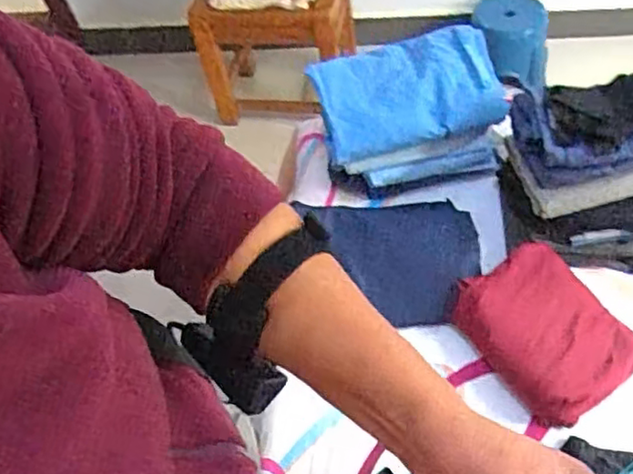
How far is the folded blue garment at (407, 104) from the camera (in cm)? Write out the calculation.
Opposite edges: (321, 116), (494, 70)
True size ~ 28.3 cm
Apparent size = sqrt((494 - 321)**2 + (116 - 70)**2) = 179 px
Focal length ~ 650 px
Depth = focal length * true size / apparent size = 650 * 28.3 / 179 = 102.8 cm
